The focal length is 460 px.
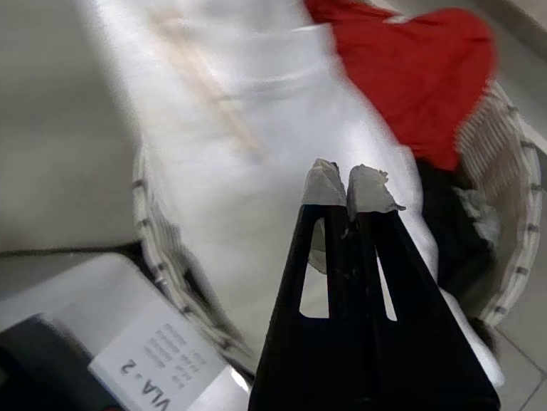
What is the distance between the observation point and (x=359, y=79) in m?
0.362

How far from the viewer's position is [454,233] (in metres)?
0.364

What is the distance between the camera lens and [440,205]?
0.375 metres

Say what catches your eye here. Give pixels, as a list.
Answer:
- label (153,357)
- garment (246,80)

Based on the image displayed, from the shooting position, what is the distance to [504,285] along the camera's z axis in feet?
1.124
